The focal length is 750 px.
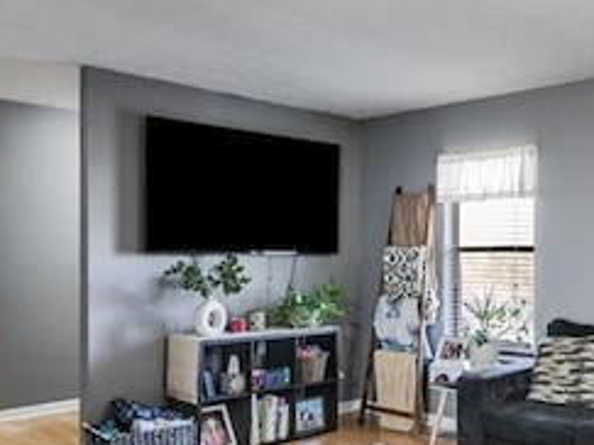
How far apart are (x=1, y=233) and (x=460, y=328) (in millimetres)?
3561

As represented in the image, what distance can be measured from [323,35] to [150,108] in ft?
5.54

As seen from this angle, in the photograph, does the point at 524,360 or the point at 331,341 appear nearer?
the point at 524,360

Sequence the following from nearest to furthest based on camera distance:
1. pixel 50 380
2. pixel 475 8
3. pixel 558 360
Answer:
pixel 475 8 → pixel 558 360 → pixel 50 380

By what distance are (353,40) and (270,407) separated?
8.59 feet

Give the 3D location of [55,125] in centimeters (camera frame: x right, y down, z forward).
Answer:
(-187, -76, 658)

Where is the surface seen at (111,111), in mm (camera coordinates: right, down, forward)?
(-1112, -686, 5059)

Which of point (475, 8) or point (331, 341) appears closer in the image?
point (475, 8)

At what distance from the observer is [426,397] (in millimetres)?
5455

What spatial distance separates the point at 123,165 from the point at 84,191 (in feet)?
1.02

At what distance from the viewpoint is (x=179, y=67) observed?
15.9ft

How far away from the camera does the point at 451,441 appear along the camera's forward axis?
5.12 meters

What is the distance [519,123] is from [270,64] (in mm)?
1721

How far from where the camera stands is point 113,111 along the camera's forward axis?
506 cm

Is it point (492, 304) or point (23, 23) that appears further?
point (492, 304)

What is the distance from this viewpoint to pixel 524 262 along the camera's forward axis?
16.3 ft

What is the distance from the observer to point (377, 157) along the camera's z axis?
611cm

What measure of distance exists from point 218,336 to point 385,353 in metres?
1.28

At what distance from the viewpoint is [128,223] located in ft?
16.8

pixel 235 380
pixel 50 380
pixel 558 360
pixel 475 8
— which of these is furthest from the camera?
pixel 50 380

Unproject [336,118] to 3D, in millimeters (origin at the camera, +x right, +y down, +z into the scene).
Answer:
(349, -835, 6157)

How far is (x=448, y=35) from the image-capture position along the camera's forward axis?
12.4 ft

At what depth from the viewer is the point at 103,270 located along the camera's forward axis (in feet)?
16.4
